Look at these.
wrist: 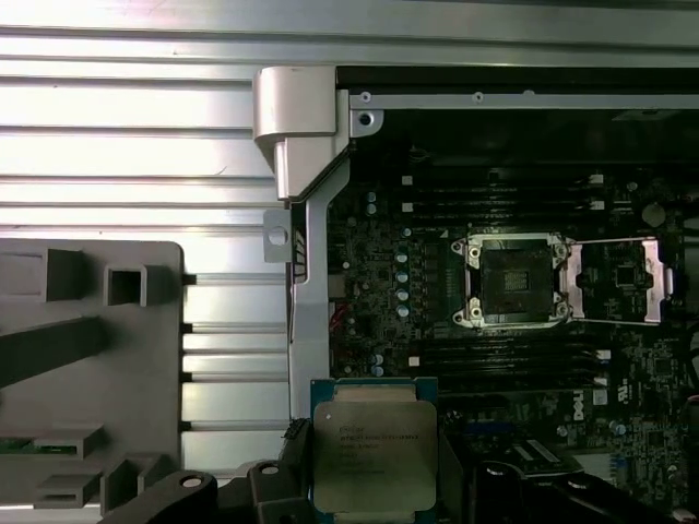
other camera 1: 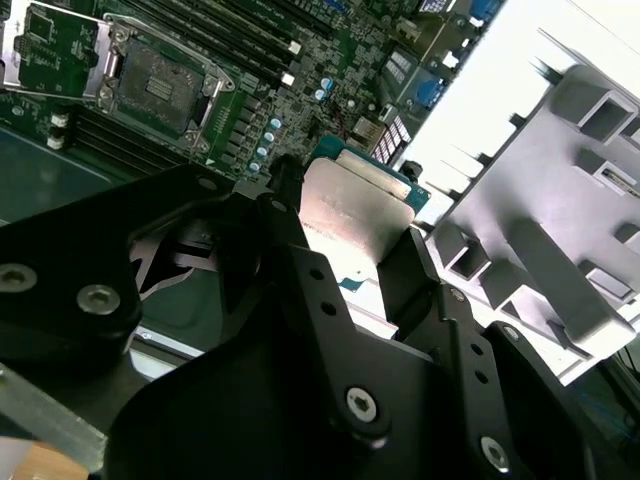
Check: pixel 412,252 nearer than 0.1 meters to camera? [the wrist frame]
No
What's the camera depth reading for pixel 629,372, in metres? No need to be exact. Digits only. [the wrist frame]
0.35
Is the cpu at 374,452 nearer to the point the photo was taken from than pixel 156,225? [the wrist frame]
Yes
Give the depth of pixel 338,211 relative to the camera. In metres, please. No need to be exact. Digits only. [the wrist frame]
0.34
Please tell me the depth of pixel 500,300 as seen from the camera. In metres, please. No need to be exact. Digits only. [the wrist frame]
0.34
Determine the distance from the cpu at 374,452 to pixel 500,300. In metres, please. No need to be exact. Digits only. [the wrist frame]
0.22
